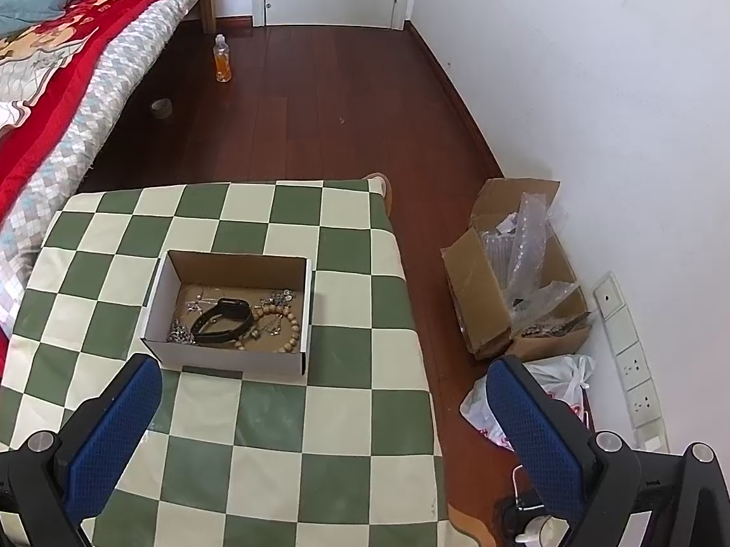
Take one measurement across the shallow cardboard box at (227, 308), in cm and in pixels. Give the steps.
Physical span ≈ 13.8 cm
Edge pixels: (223, 370), (231, 254)
Apparent span = √((231 − 223)² + (370 − 254)²) = 116 px
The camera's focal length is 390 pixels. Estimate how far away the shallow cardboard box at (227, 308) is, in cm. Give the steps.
Distance = focal length × physical span ÷ apparent span = 390 × 13.8 ÷ 116 = 46.4 cm
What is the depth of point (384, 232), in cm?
57.8
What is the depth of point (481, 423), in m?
0.759
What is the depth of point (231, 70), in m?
1.751
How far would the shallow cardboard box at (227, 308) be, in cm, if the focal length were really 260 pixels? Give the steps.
Distance = focal length × physical span ÷ apparent span = 260 × 13.8 ÷ 116 = 30.9 cm
